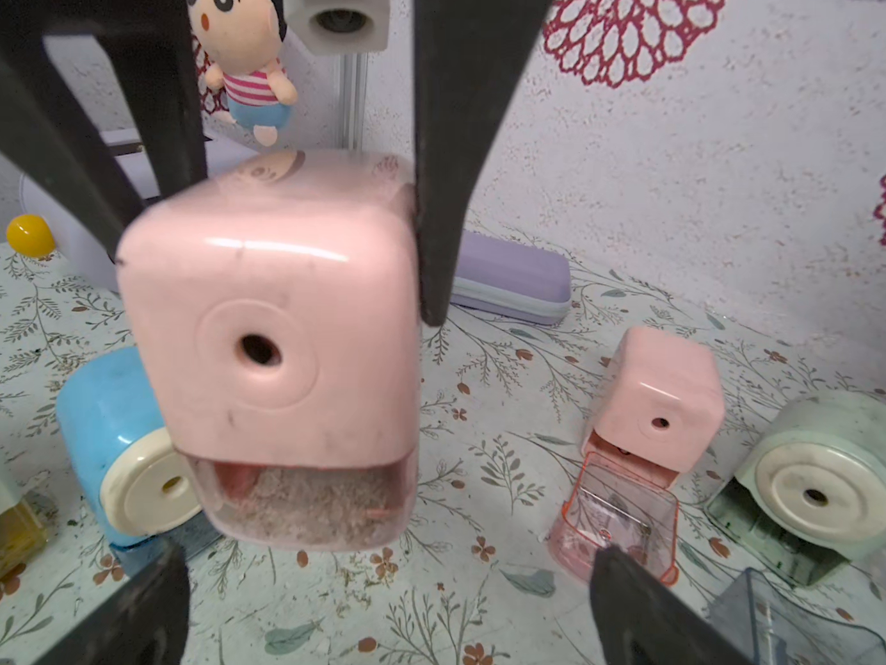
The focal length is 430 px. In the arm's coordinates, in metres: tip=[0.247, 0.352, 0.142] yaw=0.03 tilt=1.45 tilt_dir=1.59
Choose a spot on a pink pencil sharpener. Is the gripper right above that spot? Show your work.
Pink pencil sharpener: pixel (269, 330)
Going straight down, the gripper lands: below the image
Error right in the image ~ -0.025 m
Error up in the image ~ 0.010 m
Image right, in the arm's axes = (cos(yaw), sin(yaw)) = (cos(0.03), sin(0.03)) = (1.000, 0.030)
Image up, in the arm's axes = (-sin(yaw), cos(yaw)) = (-0.030, 1.000)
Move = error right * image right + error up * image up = -0.025 * (1.000, 0.030) + 0.010 * (-0.030, 1.000) = (-0.025, 0.009) m
New position = tip + move = (0.247, 0.352) + (-0.025, 0.009) = (0.222, 0.361) m
Distance to move = sqrt((-0.025)**2 + 0.009**2) = 0.027 m
Lined up (within 0.02 m)? 0.027 >= 0.02, so no
